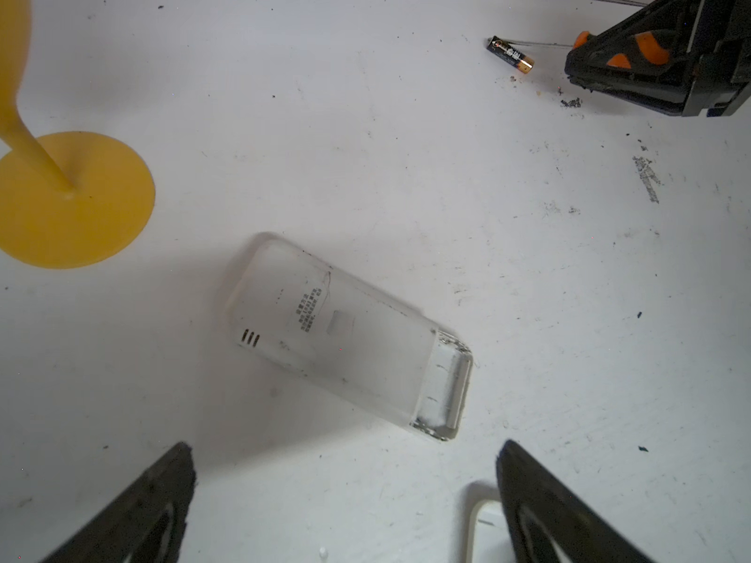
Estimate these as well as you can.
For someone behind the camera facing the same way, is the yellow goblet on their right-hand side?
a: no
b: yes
a
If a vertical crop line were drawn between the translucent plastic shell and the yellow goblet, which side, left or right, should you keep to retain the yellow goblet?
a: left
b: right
a
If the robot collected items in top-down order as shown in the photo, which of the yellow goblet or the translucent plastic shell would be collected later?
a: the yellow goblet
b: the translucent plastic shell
b
